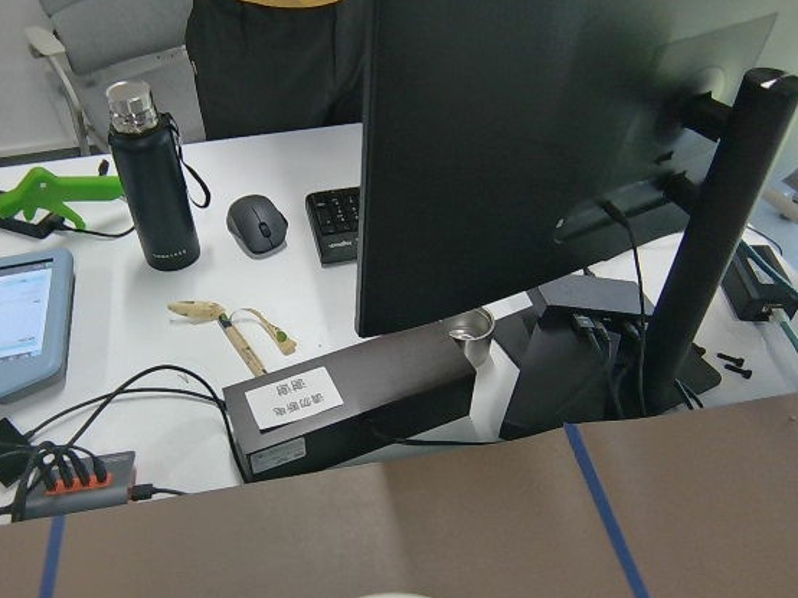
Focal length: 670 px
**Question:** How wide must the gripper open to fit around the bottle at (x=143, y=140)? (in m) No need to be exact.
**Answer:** 0.07 metres

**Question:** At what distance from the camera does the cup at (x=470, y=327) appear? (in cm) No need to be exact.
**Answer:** 70 centimetres

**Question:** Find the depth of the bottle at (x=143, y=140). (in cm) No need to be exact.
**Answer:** 72 centimetres

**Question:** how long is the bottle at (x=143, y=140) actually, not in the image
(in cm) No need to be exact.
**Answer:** 23 centimetres

